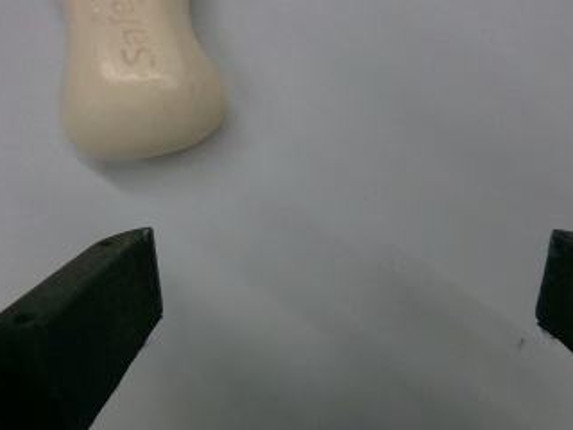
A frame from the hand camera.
* **the soap at <138, 76> z-depth:** 0.116 m.
* **depth at the spot at pixel <351, 255>:** 0.136 m.
* **camera-to-spot at pixel <353, 210> distance:** 0.139 m.
* **viewer distance to the spot at pixel <432, 393>:** 0.126 m.
* **the spot at pixel <246, 169> camera depth:** 0.142 m.
